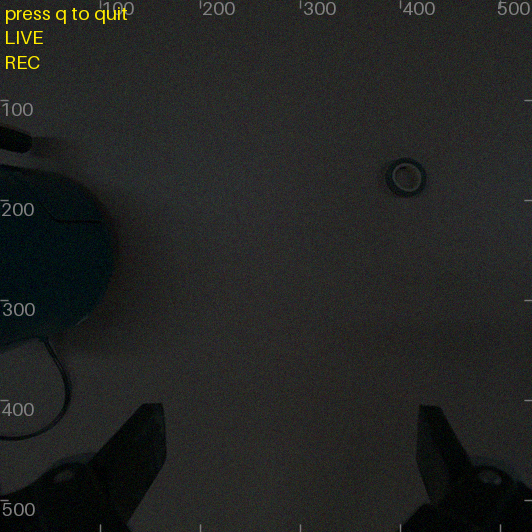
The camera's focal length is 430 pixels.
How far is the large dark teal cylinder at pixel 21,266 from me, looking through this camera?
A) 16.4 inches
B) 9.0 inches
A
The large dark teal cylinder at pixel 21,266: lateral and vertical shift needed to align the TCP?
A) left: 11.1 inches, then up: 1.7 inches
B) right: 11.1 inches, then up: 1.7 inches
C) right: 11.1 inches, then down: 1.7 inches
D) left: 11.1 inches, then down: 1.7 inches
A
